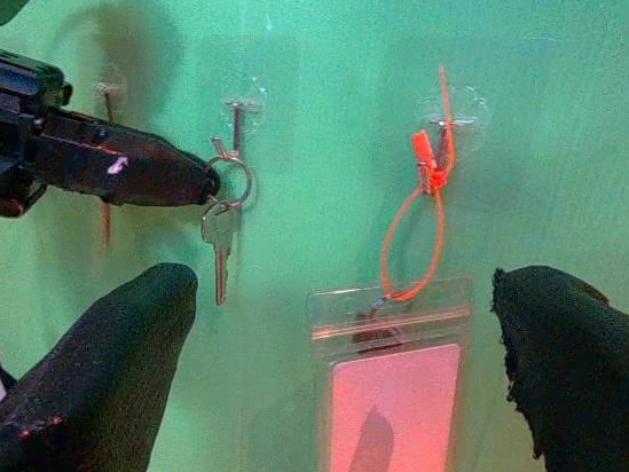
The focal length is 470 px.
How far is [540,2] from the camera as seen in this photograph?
13.7 centimetres

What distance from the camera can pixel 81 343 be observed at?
0.227 ft

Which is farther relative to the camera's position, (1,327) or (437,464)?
(1,327)

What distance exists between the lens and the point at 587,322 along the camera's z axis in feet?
0.243

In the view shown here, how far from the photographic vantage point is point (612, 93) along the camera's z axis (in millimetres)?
134

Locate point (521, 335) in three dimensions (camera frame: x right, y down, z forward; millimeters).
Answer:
(40, 19, 90)

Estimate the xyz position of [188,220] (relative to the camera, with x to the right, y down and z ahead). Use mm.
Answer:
(-65, -8, 240)

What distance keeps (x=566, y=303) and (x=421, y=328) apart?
0.095 metres

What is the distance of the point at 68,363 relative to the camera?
6.5cm

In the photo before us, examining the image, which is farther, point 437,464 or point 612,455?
point 437,464

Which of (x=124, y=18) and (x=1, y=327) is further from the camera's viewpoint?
(x=1, y=327)

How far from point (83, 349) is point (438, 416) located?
0.150 metres

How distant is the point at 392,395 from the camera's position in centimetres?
17.4

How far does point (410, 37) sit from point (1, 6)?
14.7cm

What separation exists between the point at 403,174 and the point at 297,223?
0.054m

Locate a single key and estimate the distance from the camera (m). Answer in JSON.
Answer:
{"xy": [220, 248], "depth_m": 0.231}

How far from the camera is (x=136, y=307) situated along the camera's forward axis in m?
0.079

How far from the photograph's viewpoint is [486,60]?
0.148m
